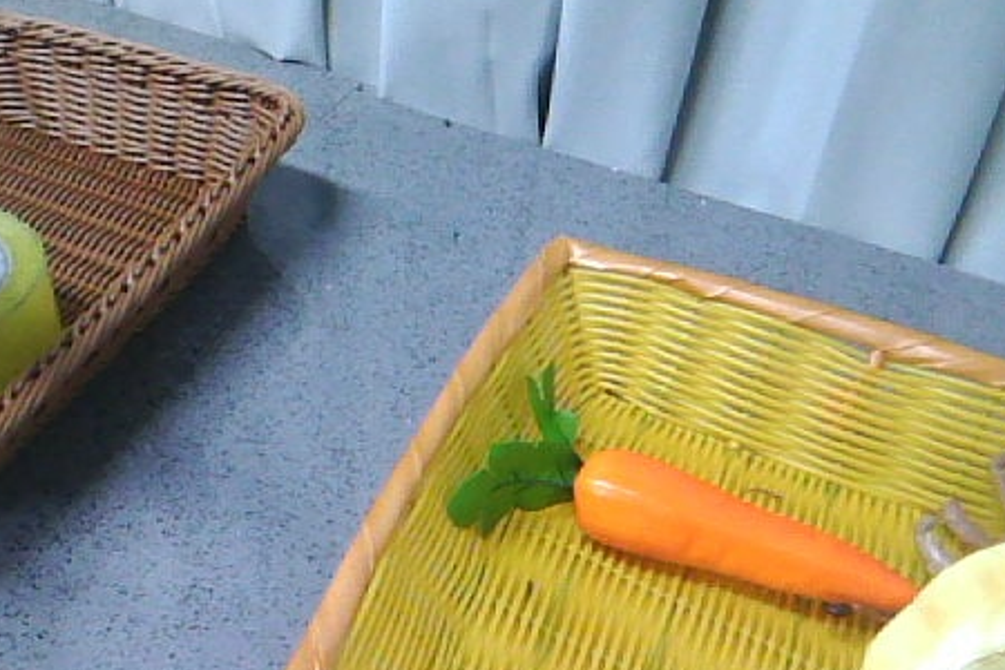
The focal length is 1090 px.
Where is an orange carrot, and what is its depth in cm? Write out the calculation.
Position in the image: (637, 505)
Endpoints: (577, 481), (905, 604)
Size in pixels = √((905 - 577)² + (604 - 481)²) = 350 px
Real size ≈ 13.3 cm
Depth = focal length × real size / size in pixels = 1090 × 13.3 / 350 = 41.4 cm
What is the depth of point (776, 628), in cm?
44.4
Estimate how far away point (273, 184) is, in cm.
65.8
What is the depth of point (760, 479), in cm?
49.7
